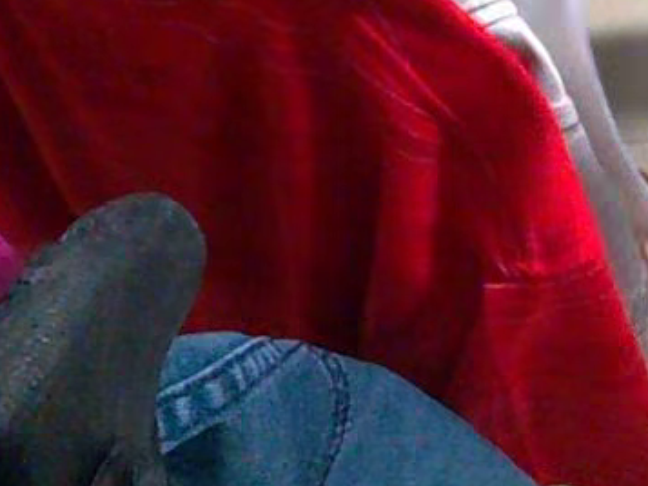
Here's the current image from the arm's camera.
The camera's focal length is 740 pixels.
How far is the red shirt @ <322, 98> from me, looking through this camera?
Around 25.7 cm

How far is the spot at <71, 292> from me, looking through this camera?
Around 7.3 cm

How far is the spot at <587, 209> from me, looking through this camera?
Around 24.7 cm

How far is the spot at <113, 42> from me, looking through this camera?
Around 28.7 cm

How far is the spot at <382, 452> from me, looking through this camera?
Around 27.5 cm

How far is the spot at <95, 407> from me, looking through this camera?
Around 7.3 cm

